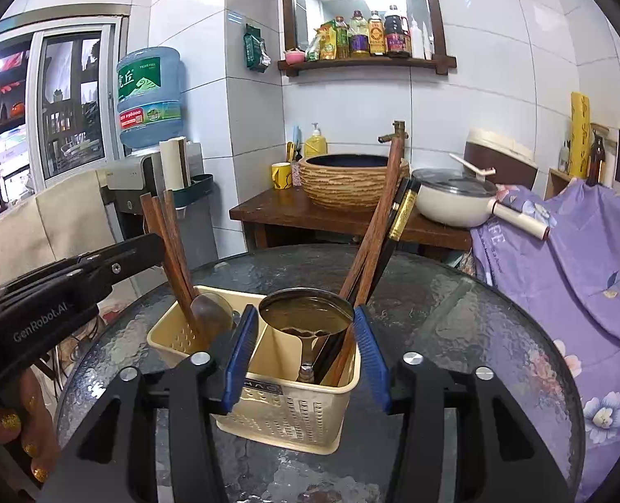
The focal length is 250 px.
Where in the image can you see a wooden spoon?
[210, 312]

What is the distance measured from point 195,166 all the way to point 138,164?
0.26 meters

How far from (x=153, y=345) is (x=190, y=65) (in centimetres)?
103.5

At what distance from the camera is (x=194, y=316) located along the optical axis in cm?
18.6

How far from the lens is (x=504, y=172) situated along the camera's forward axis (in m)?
0.63

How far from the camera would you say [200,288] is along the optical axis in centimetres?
19.8

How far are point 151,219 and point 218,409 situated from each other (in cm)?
15.6

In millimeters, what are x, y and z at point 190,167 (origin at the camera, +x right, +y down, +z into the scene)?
(-453, -319, 849)

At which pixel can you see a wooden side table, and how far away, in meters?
[288,213], 0.801 meters

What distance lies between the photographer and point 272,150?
106.6cm

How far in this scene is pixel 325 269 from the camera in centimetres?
50.3

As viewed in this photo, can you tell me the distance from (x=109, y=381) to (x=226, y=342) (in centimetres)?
34.2

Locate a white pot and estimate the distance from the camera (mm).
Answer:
(448,196), 584 mm

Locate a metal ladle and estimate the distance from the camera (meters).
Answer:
(305, 314), 0.123 meters

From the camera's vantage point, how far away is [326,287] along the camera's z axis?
45.4 cm

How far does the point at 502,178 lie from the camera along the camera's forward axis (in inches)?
25.28

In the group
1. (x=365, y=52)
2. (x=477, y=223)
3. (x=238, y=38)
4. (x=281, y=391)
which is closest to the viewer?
(x=281, y=391)

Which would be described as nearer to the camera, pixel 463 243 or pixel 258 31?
pixel 463 243

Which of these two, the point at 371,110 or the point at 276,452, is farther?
the point at 371,110

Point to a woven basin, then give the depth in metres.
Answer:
(350, 181), 0.693 metres

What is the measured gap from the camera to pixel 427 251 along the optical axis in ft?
2.23

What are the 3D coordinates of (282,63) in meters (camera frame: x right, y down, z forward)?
(-0.121, -0.848, 0.908)

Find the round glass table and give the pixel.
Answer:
(469, 332)
